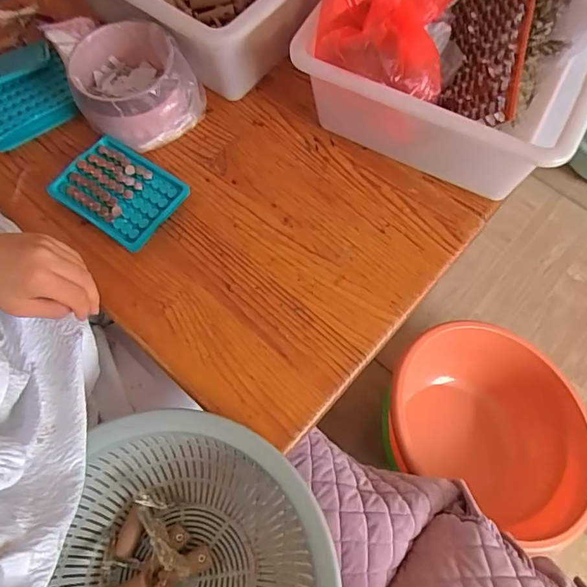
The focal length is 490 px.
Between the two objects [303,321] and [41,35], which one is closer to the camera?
[303,321]

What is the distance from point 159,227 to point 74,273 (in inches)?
4.98

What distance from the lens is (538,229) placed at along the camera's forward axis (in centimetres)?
113.6

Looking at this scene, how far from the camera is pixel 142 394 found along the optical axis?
1.734 feet

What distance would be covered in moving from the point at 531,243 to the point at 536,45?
2.240 feet

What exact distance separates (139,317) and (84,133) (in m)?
0.253

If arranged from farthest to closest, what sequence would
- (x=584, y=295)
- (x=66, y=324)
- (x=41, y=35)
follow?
(x=584, y=295) → (x=41, y=35) → (x=66, y=324)

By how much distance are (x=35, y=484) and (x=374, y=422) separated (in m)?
0.699

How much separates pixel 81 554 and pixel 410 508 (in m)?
0.350

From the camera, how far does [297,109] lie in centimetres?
59.4

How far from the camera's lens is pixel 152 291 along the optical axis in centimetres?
51.4

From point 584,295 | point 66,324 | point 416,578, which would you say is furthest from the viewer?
point 584,295

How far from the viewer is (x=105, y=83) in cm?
57.3

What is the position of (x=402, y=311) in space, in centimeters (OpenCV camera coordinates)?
(11.1, 1.8, 50.4)

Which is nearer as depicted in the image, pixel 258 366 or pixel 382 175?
pixel 258 366

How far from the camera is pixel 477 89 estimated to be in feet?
1.649

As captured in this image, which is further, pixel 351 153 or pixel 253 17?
pixel 351 153

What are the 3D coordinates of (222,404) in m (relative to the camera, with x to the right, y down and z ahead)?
(-0.068, 0.106, 0.475)

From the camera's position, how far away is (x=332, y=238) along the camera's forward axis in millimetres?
534

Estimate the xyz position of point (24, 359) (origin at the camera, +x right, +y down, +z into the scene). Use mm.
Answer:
(-242, 60, 447)

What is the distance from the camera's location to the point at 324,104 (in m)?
0.530

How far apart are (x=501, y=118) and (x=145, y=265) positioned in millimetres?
385

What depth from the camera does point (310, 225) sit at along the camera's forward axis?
21.35 inches
